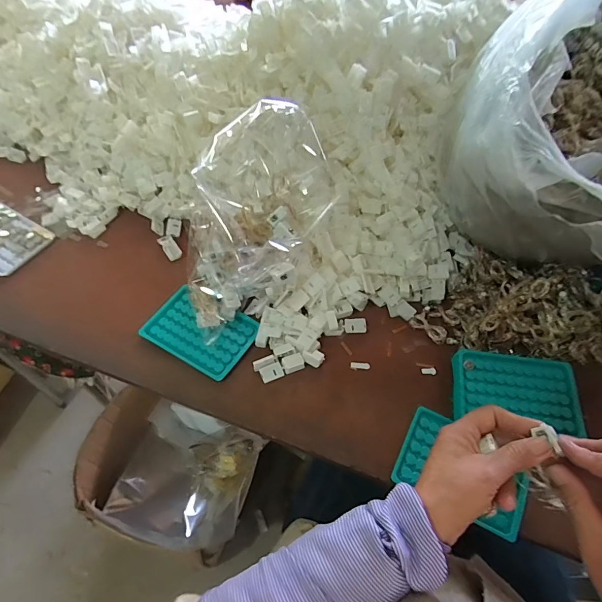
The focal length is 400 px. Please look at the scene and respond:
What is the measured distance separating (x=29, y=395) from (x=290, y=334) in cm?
107.2

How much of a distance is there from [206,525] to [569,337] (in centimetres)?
73.5

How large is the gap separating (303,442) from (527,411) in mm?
254

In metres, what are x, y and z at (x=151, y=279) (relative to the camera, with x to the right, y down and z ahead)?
(-0.211, -0.026, 0.575)

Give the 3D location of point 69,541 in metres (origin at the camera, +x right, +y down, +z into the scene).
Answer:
(-0.596, 0.624, 0.977)

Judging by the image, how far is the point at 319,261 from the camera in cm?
55.3

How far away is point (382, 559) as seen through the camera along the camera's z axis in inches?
11.03

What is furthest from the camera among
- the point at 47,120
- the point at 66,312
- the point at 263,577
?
the point at 47,120

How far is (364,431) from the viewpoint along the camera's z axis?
1.434 ft

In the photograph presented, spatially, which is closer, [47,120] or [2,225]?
[2,225]

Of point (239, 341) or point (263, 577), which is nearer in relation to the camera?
point (263, 577)

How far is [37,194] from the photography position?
690 mm

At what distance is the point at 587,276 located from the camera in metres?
0.483

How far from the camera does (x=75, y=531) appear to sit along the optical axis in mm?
992

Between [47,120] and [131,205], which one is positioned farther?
[47,120]

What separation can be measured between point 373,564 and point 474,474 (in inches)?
4.17

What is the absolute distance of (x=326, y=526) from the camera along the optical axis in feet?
1.054

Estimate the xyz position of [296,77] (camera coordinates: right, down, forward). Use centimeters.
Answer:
(-0.6, -31.2, 60.6)

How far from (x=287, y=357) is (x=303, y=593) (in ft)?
0.851

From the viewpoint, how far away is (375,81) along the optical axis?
567mm

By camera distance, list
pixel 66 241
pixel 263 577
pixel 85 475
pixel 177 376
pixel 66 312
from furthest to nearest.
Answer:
pixel 85 475
pixel 66 241
pixel 66 312
pixel 177 376
pixel 263 577

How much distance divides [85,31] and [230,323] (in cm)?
61.0

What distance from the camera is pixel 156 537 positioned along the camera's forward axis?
2.453 ft
